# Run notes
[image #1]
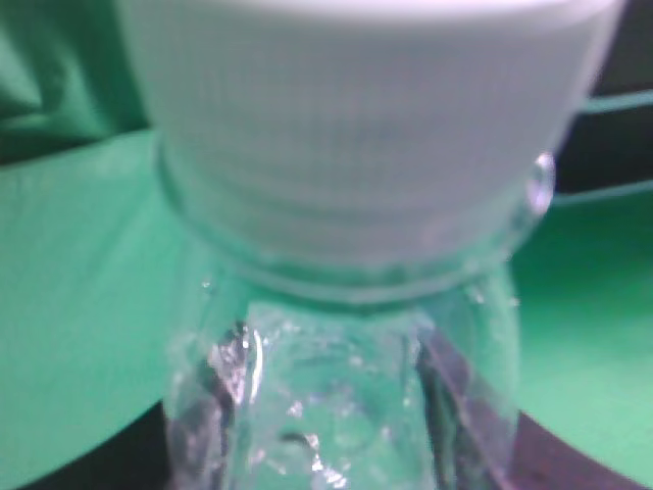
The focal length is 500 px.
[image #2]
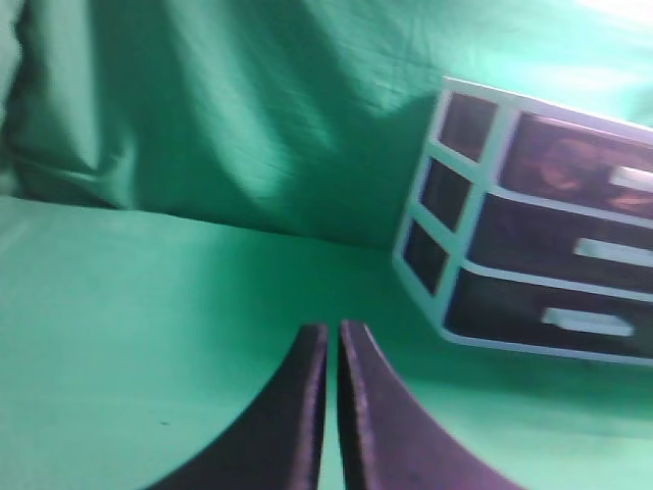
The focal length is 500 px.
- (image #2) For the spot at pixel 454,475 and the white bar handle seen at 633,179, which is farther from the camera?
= white bar handle seen at 633,179
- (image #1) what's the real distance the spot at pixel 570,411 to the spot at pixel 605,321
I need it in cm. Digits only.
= 8
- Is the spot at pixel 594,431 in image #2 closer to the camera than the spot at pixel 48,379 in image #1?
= no
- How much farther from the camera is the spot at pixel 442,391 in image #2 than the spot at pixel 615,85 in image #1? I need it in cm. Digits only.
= 13
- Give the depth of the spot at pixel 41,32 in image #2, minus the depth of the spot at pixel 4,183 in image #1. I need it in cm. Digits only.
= 8
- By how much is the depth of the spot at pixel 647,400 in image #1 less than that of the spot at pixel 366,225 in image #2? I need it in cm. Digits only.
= 49
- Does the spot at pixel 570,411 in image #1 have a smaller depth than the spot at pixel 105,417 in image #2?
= yes
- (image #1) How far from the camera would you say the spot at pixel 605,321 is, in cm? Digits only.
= 37
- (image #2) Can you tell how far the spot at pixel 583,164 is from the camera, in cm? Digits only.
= 55
